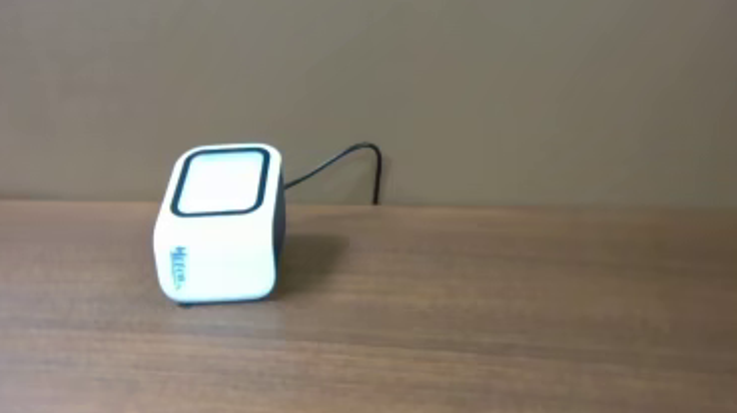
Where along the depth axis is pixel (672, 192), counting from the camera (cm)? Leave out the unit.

58.7

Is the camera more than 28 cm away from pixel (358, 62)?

yes

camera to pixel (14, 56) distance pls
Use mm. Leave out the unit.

665

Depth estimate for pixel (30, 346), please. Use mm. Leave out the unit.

465

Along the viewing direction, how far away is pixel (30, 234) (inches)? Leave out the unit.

25.4

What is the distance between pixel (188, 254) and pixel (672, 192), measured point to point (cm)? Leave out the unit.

43.0

